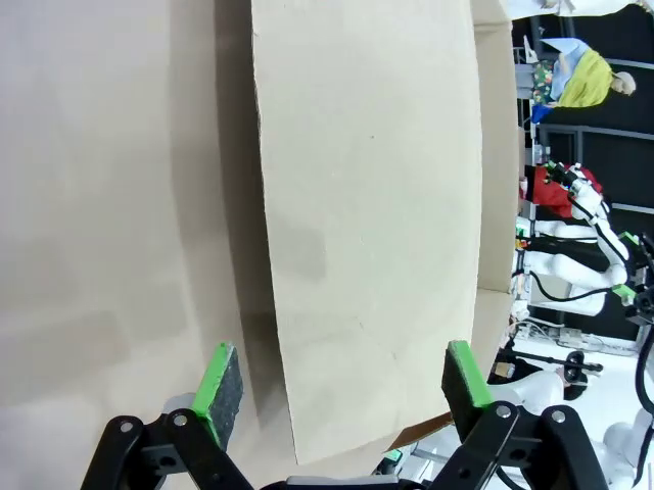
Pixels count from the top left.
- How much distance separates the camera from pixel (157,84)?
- 13.5 centimetres.
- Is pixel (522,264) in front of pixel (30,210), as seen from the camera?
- No.
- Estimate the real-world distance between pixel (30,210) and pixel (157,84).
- 7.4 centimetres.
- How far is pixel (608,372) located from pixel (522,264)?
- 315.8 centimetres.
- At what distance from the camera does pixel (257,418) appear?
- 21.5 centimetres.
